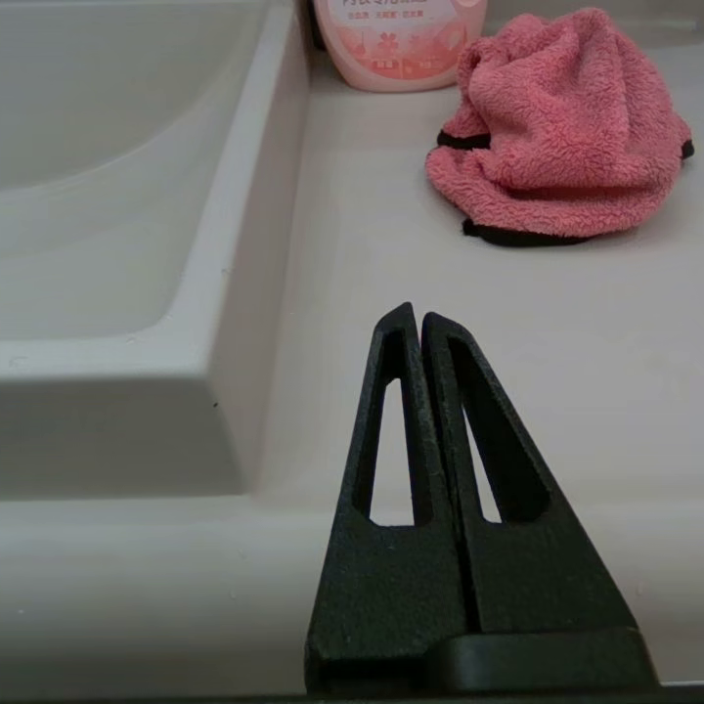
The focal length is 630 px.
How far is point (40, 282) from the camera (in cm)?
35.7
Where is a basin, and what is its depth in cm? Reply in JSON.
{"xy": [52, 140], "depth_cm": 40.9}
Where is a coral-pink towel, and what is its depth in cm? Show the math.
Location: (565, 143)
Opposite edges: (445, 196), (658, 74)
Size in the image = √((658 - 445)² + (196 - 74)²) = 245 px
Real size ≈ 11.9 cm
Distance from the camera = focal length × real size / size in the image = 630 × 11.9 / 245 = 30.6 cm
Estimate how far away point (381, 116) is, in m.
0.391
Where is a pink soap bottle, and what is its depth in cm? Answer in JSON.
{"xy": [396, 40], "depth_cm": 39.6}
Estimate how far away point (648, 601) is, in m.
0.192
